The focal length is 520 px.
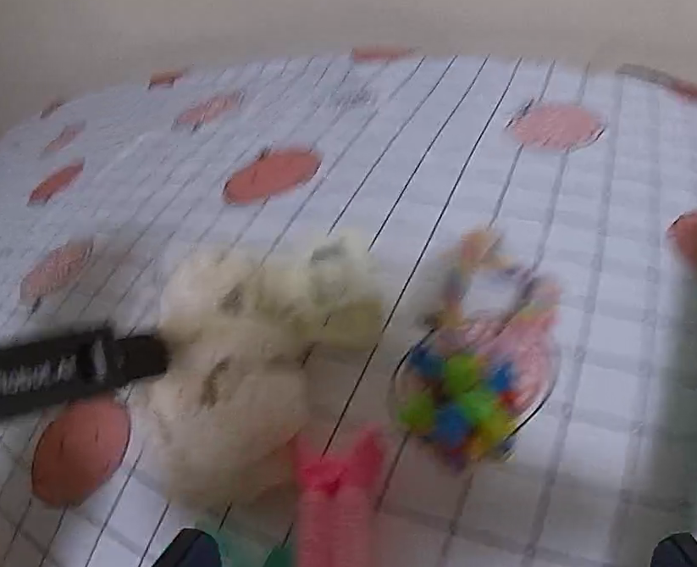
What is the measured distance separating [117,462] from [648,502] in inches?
9.01

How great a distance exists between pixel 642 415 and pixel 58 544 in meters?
0.27

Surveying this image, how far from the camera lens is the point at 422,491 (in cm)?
17.7

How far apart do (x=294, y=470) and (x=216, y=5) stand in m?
0.57

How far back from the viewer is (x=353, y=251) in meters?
0.23

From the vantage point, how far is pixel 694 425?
0.17 meters

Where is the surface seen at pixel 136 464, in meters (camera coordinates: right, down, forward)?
(-0.100, 0.078, 0.217)

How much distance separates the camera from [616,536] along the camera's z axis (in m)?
0.14

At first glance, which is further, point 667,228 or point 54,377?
point 667,228

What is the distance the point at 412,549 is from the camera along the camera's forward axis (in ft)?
0.53

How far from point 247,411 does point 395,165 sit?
0.20 meters

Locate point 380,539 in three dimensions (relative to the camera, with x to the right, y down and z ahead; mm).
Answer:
(10, 89, 168)

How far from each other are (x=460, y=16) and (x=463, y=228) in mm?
296

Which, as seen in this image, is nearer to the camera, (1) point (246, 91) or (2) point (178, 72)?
(1) point (246, 91)

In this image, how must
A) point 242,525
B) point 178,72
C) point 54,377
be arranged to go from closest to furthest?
point 54,377, point 242,525, point 178,72

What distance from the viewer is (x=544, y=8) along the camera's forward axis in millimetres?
407

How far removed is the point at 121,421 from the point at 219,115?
314mm

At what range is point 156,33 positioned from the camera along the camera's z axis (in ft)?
2.03

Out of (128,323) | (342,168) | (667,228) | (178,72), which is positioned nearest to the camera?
(667,228)

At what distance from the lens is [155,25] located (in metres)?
0.61

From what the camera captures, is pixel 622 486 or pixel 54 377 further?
pixel 622 486

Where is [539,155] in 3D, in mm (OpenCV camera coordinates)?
(115, -84, 306)

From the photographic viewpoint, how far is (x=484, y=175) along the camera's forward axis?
0.988 feet
